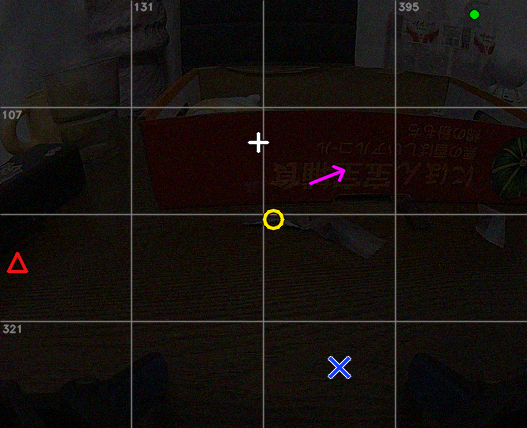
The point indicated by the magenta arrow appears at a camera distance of 259 mm.
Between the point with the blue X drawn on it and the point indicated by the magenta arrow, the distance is 148 mm.
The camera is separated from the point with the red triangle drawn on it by 229 mm.
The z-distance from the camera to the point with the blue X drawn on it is 150 mm.
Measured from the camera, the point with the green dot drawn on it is 550 mm away.
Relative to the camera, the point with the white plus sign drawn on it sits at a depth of 247 mm.
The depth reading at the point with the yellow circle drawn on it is 247 mm.
